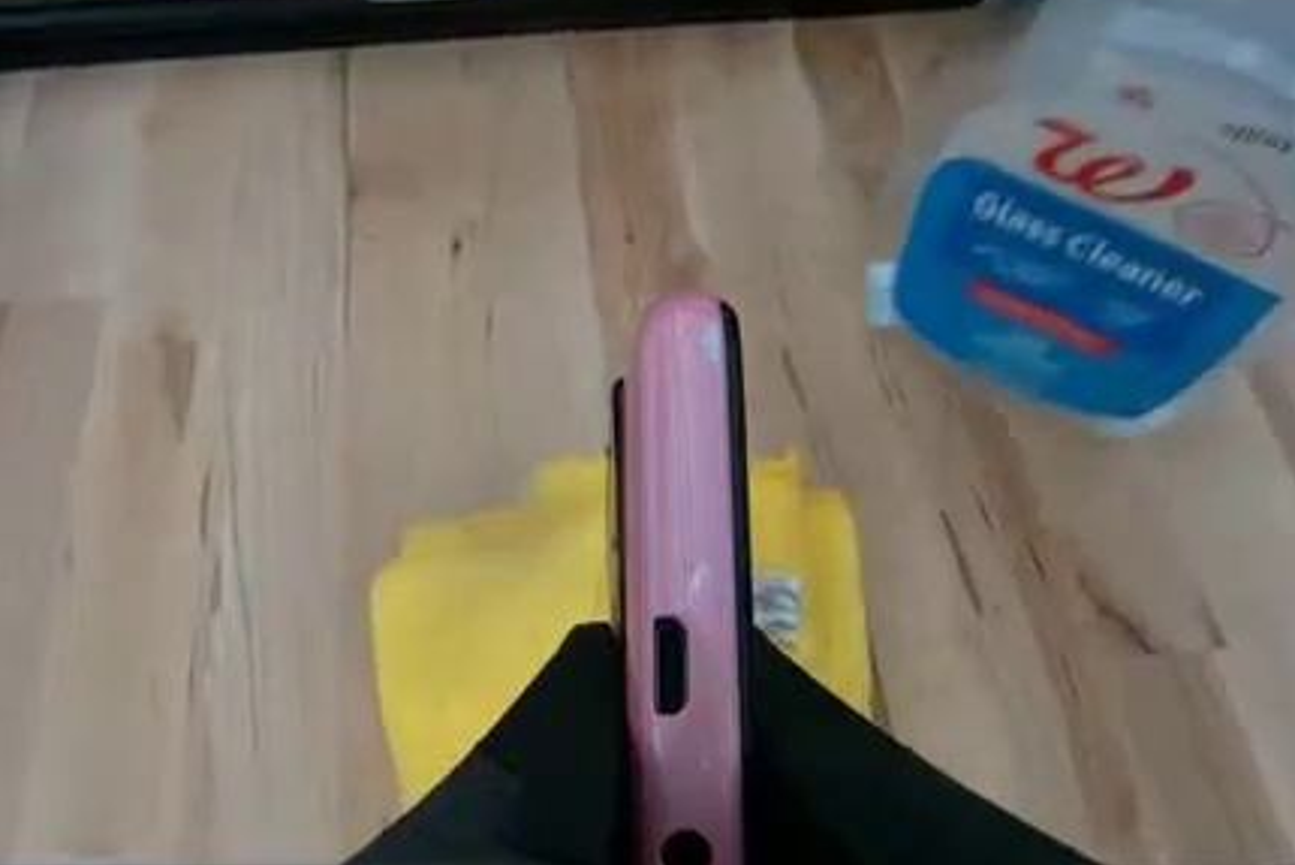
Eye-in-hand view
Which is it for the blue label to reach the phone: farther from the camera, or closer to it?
closer
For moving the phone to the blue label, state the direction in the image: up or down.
up
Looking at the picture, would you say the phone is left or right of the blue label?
left
